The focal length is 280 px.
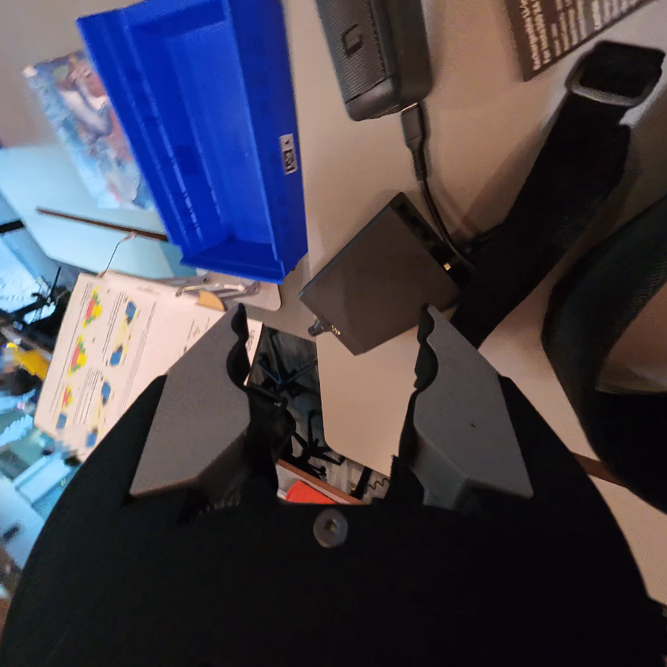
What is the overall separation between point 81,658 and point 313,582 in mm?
31

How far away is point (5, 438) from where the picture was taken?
14.607 ft

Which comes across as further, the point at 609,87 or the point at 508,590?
the point at 609,87

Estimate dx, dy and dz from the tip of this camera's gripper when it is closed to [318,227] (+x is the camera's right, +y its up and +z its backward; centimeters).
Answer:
(-1.1, 6.1, -5.2)

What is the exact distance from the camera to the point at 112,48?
325 millimetres

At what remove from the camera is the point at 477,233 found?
16.0 centimetres

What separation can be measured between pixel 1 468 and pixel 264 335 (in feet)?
19.313

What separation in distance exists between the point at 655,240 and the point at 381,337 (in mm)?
136

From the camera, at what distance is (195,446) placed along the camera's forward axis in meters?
0.067

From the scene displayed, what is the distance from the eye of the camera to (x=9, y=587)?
4554 mm

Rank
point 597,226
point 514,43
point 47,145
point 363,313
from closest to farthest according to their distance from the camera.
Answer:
point 514,43
point 597,226
point 363,313
point 47,145

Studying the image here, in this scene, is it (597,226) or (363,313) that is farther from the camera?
(363,313)

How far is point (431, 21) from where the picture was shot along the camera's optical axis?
0.393ft

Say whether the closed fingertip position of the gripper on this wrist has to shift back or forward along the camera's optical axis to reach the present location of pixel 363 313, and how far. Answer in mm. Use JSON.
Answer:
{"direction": "forward", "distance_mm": 46}

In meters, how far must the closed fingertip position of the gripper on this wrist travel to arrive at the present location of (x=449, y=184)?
0.091

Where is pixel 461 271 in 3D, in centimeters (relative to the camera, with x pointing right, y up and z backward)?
(7.3, 3.5, -16.0)

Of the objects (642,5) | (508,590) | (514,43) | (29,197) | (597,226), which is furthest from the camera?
(29,197)

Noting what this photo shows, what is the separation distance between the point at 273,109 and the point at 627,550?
1.313ft

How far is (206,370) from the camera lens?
90mm

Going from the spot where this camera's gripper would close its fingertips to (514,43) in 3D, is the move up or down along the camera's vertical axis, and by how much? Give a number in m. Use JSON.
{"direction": "up", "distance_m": 0.100}

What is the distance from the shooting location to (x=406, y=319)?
185 millimetres

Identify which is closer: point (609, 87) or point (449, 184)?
point (609, 87)

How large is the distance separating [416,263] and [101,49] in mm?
451

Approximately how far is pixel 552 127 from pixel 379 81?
78 mm

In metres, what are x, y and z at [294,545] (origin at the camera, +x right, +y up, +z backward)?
(-0.007, -0.036, -0.047)

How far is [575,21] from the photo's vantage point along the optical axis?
0.097 meters

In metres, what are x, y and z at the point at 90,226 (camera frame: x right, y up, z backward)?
(-0.645, 0.284, -0.742)
